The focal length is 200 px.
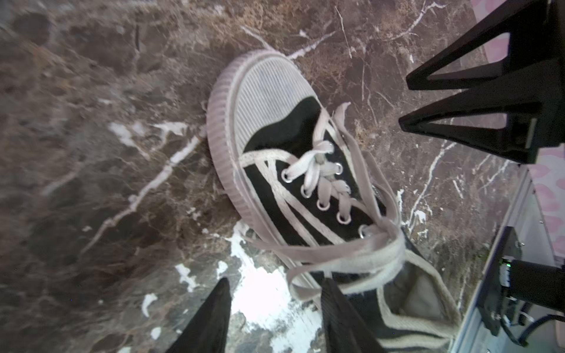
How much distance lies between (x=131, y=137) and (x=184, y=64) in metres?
0.062

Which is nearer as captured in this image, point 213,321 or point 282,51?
point 213,321

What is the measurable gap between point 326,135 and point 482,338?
0.445m

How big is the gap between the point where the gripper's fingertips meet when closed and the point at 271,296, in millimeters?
81

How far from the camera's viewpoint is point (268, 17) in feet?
0.591

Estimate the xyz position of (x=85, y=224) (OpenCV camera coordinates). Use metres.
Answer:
(-0.109, 0.026, 0.114)

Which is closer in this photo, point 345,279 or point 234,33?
point 345,279

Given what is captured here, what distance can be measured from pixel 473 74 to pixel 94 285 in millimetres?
299

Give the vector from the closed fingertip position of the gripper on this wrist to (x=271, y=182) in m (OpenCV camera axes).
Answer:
(-0.001, -0.047, 0.031)

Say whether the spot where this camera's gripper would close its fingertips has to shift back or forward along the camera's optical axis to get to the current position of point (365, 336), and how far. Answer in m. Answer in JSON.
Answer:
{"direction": "back", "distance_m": 0.033}

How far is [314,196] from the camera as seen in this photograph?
13.1 cm

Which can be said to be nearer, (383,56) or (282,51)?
(282,51)

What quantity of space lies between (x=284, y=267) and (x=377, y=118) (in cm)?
19.7

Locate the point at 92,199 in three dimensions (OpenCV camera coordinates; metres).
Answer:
(-0.107, 0.013, 0.116)

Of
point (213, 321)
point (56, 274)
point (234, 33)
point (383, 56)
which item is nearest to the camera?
point (213, 321)

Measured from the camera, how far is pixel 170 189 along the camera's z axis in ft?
0.443

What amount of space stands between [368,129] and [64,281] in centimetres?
27.9

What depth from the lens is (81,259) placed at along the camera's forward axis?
0.369 feet

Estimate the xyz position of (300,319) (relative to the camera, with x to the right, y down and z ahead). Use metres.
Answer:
(0.023, 0.118, 0.174)

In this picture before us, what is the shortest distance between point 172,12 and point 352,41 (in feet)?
0.624

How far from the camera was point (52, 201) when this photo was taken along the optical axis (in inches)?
4.28

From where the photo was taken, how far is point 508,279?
0.340m

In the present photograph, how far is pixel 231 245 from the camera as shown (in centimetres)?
15.1

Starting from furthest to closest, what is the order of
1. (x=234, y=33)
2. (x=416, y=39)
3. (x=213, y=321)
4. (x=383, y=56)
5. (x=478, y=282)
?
1. (x=478, y=282)
2. (x=416, y=39)
3. (x=383, y=56)
4. (x=234, y=33)
5. (x=213, y=321)

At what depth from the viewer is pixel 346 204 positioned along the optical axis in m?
0.130

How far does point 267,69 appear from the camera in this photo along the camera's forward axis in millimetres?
130

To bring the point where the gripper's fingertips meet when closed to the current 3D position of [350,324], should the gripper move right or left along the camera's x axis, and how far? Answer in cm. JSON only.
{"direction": "right", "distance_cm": 2.6}
